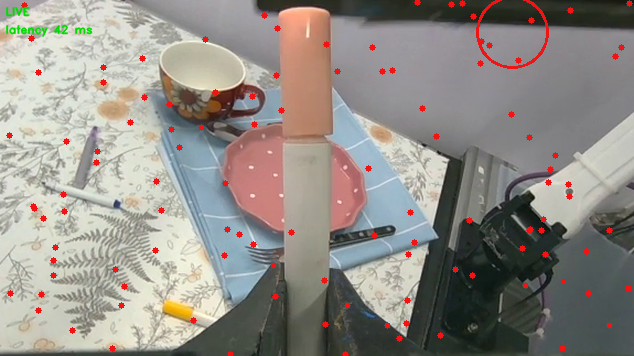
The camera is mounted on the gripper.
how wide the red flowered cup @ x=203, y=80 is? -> 11.2 cm or so.
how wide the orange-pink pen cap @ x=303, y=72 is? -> Approximately 1.2 cm.
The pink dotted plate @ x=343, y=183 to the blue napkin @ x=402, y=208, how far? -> Close to 9.0 cm.
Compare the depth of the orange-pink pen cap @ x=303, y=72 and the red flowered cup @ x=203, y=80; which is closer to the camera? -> the orange-pink pen cap
